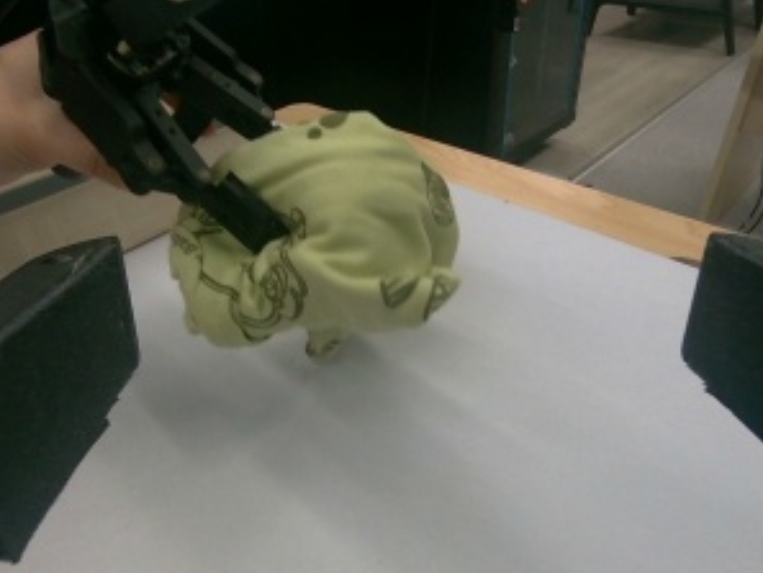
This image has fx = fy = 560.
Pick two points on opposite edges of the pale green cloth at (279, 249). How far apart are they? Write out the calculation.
Actual span ≈ 13.6 cm
Edge pixels: (178, 279), (449, 199)
Span in the image = √((449 - 178)² + (279 - 199)²) = 283 px
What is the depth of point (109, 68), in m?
0.236
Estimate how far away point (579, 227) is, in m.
0.460
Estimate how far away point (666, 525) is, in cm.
25.6
